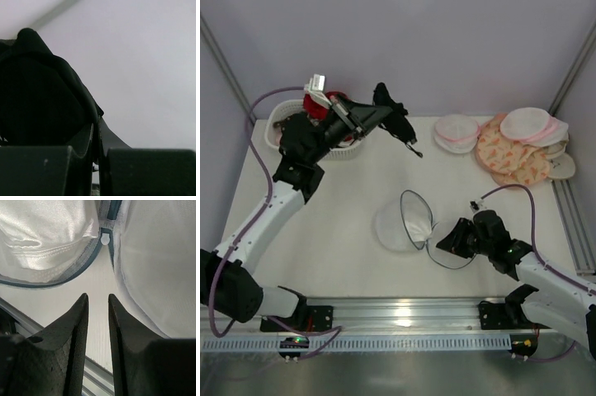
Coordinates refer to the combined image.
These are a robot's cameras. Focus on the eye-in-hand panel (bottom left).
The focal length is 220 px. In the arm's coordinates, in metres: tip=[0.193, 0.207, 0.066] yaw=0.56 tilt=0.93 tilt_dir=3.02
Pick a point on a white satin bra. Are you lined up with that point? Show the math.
White satin bra: at (36, 204)
Spot straight below the gripper: (141, 279)
Offset right in the picture ~ -0.035 m
Offset up in the picture ~ 0.060 m
Picture right, in the arm's axes = (cos(yaw), sin(yaw)) = (cos(0.56), sin(0.56)) = (0.847, 0.531)
Picture up, in the arm's axes = (-sin(yaw), cos(yaw)) = (-0.531, 0.847)
Move = offset right * picture right + offset up * picture up = -0.035 * (0.847, 0.531) + 0.060 * (-0.531, 0.847) = (-0.062, 0.032) m
Goal = tip + move = (0.193, 0.207) + (-0.062, 0.032) = (0.131, 0.239) m
Distance to move = sqrt((-0.062)**2 + 0.032**2) = 0.070 m
Lined up (within 0.02 m)? 0.070 >= 0.02, so no
